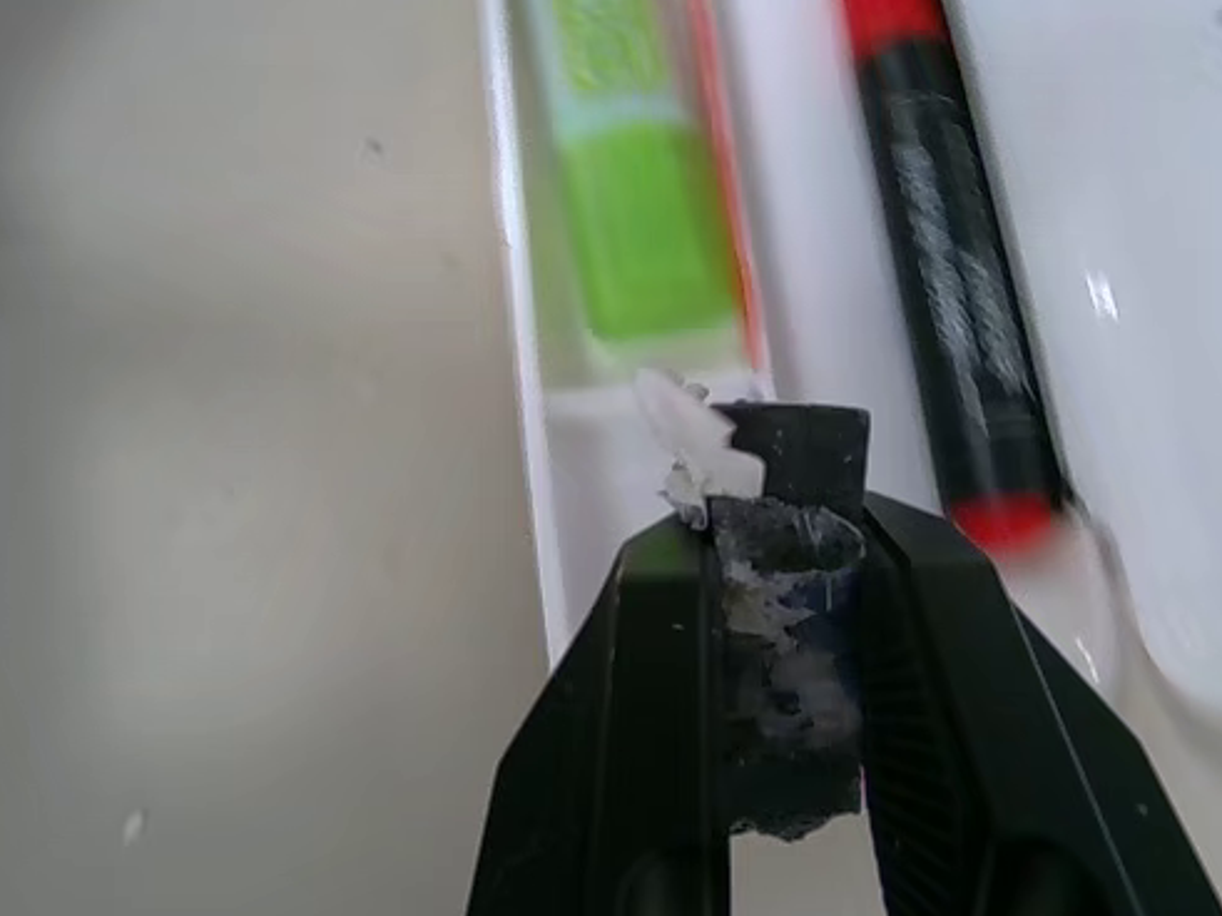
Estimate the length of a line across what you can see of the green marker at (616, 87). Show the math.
Physical size ≈ 2.4 cm
Opposite edges: (545, 102), (670, 77)
Size in the image = sqrt((670 - 545)^2 + (102 - 77)^2) = 127 px
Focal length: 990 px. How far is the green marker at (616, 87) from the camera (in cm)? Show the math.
Distance from the camera = focal length * physical size / size in the image = 990 * 2.4 / 127 = 18.7 cm
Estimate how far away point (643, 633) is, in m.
0.073
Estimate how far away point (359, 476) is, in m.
0.166
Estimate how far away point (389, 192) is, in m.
0.182
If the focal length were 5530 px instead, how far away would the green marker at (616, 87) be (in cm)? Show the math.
Distance from the camera = focal length * physical size / size in the image = 5530 * 2.4 / 127 = 104.5 cm
